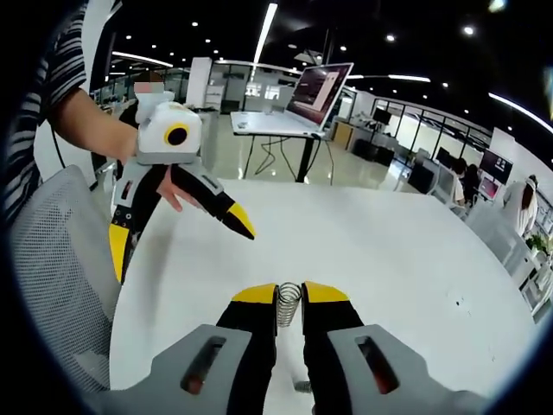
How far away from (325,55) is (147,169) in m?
0.744

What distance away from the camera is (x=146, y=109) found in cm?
13.5

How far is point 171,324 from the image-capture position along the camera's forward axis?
0.496 ft

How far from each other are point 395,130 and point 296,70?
3.436 meters

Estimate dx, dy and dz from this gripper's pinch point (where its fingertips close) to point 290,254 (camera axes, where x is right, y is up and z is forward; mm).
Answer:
(7, -21, 172)

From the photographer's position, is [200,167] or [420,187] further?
[420,187]

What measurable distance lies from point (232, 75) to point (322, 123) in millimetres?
5275

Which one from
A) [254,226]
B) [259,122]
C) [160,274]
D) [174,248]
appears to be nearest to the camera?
[160,274]

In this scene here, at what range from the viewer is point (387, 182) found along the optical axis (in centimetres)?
332.4

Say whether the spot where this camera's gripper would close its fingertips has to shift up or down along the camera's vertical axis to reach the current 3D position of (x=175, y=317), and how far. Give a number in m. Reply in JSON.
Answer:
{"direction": "down", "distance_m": 0.075}

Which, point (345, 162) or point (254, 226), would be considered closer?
point (254, 226)

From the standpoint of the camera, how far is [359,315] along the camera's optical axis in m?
0.210

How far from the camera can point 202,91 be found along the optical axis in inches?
155.79

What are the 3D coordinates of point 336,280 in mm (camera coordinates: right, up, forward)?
(83, -119, 263)

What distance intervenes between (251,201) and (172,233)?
192mm

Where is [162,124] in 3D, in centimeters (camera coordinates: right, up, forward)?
(-12.2, 8.0, 14.1)

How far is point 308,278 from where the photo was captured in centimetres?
25.9

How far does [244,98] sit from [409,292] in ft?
18.273

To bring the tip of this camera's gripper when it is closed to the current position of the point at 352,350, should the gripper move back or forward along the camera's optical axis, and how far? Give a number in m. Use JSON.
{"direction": "back", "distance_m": 0.083}

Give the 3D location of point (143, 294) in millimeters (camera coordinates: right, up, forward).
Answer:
(-188, -120, 169)

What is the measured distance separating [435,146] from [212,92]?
6.382 meters

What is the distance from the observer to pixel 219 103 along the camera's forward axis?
175.75 inches

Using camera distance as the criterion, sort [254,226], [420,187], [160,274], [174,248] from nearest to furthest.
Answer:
[160,274]
[174,248]
[254,226]
[420,187]

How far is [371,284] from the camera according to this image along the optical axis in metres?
0.262

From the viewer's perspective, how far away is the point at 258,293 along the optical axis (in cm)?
9.4

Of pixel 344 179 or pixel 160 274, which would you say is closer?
pixel 160 274

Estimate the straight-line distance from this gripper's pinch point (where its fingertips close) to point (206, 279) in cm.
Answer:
15.3
